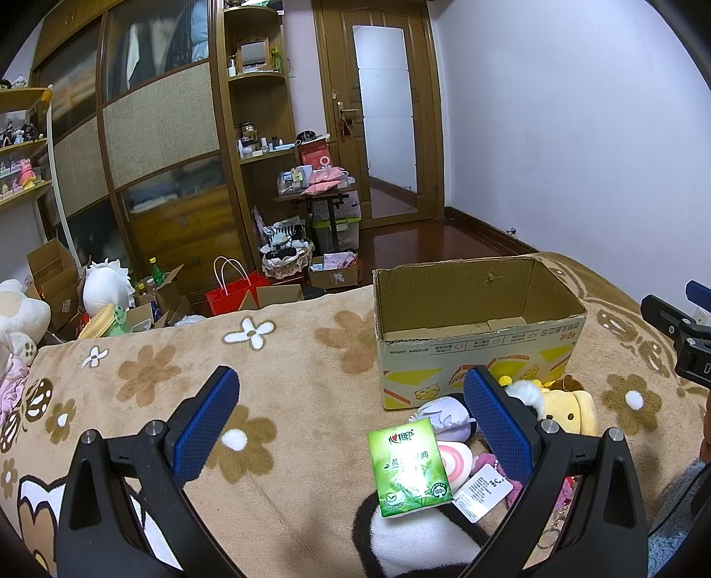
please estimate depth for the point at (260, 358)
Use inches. 15.5 in.
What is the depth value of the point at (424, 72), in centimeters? 153.9 cm.
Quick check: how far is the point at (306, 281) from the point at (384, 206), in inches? 43.2 in.
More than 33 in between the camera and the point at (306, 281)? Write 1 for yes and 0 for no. 1
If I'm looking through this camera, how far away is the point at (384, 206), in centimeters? 210.3 cm.
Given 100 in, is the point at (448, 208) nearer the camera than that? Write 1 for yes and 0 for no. 1
